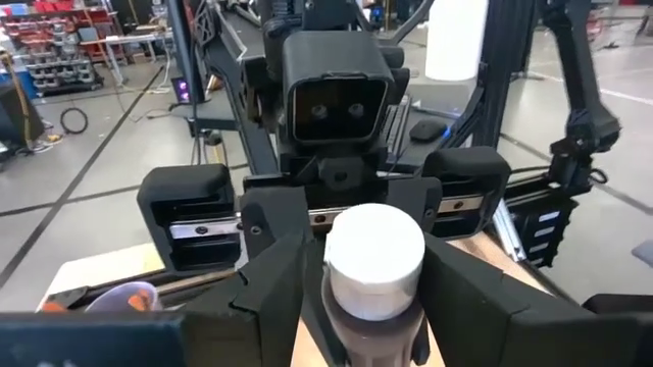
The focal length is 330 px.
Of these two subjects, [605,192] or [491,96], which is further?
[605,192]

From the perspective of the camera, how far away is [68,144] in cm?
335.0

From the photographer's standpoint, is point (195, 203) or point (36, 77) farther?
point (36, 77)

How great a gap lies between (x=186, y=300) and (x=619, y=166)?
2.954 m

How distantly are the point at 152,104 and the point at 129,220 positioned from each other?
2631 mm

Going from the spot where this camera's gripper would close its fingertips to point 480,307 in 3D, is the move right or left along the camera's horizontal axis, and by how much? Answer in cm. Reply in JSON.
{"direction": "right", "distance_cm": 2.1}

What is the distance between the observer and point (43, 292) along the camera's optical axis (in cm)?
169.6

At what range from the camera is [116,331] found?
3.5 cm

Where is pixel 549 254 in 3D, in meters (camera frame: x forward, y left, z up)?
(0.712, -0.478, -0.147)

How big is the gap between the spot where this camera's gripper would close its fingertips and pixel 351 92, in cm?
7.1

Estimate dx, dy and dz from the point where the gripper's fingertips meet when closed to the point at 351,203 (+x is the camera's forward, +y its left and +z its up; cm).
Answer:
(6.9, -0.2, 1.0)

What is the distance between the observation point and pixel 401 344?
3.77 inches

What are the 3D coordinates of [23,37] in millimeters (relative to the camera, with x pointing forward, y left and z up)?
(4220, 3929, 1923)

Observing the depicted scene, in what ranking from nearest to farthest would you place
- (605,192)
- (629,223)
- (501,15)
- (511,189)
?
(501,15) < (511,189) < (629,223) < (605,192)

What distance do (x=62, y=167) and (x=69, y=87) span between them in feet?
7.747

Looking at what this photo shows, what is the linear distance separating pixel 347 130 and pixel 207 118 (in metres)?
0.800

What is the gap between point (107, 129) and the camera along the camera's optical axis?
142.38 inches

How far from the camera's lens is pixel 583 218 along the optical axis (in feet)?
6.298

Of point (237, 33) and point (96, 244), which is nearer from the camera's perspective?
point (237, 33)

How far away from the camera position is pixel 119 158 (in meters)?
2.981

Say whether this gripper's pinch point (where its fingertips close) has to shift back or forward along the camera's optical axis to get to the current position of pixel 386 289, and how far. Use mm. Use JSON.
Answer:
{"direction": "back", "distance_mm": 27}

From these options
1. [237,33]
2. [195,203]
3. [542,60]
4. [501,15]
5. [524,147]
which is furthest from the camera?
[542,60]

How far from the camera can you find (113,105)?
4348 millimetres

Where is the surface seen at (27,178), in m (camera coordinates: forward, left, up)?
(2.763, 2.555, 0.065)

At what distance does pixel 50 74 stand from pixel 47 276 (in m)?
3.951

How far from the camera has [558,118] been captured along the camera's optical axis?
3045mm

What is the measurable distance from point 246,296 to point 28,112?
444.4 cm
